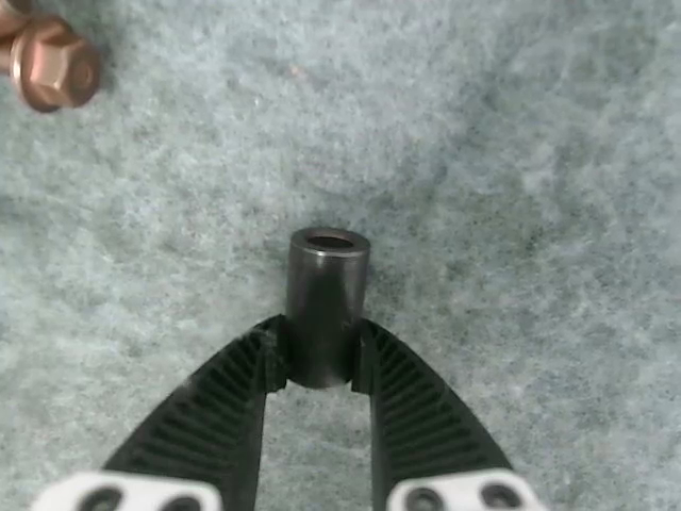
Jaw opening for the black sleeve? Maybe 18 millimeters.
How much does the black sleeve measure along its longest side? I'd guess 39 millimeters.
